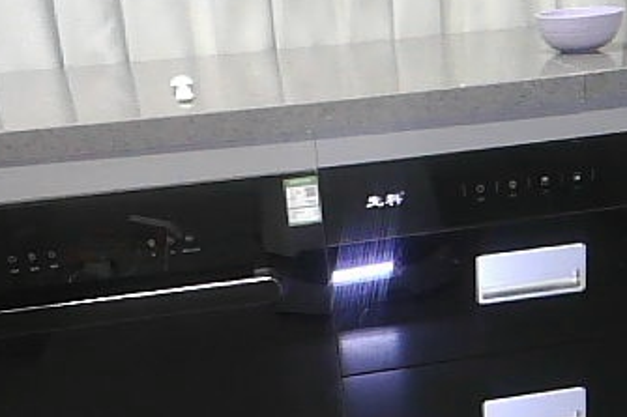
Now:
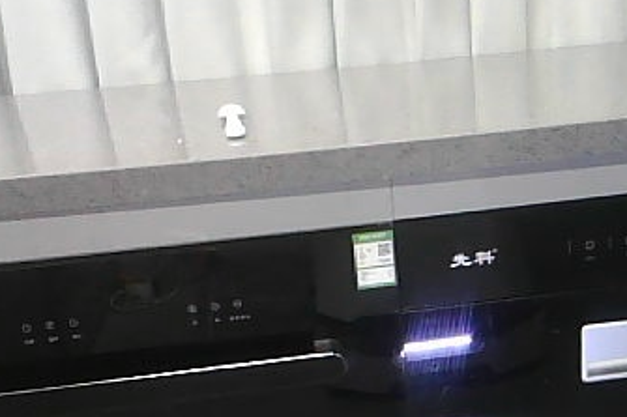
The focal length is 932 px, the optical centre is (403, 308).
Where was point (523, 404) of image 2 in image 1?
[430, 324]
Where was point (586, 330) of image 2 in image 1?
[480, 260]
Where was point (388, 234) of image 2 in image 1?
[313, 179]
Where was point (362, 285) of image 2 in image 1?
[292, 222]
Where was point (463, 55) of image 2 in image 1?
[386, 38]
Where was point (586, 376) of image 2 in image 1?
[482, 299]
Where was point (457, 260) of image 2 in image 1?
[372, 201]
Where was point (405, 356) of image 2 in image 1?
[333, 282]
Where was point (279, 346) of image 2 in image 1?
[224, 273]
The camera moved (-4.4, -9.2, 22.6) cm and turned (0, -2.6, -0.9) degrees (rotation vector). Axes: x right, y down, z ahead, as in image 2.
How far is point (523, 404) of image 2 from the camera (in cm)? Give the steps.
In image 1: (430, 324)
Lens distortion: small
Corrected for the turn = (430, 324) rotated by (0, 2.6, 0.9) degrees = (472, 325)
Parallax in y = 325 - 404 = -79 px
Pixels from centre = 325 - 308 = 17 px
Depth = (focal length * move down - pixels from centre * move ahead) / parallax = (932 * (-9.2) - 17 * 22.6) / (-79) = (-8574.4 - 384.2) / (-79) = -8958.6 / (-79) = 113.4 cm
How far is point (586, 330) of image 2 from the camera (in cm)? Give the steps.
In image 1: (480, 260)
Lens distortion: small
Corrected for the turn = (480, 260) rotated by (0, 2.6, 0.9) degrees = (524, 261)
Parallax in y = 261 - 330 = -69 px
Pixels from centre = 261 - 308 = -47 px
Depth = (focal length * move down - pixels from centre * move ahead) / parallax = (932 * (-9.2) - (-47) * 22.6) / (-69) = (-8574.4 - (-1062.2)) / (-69) = -7512.2 / (-69) = 108.9 cm
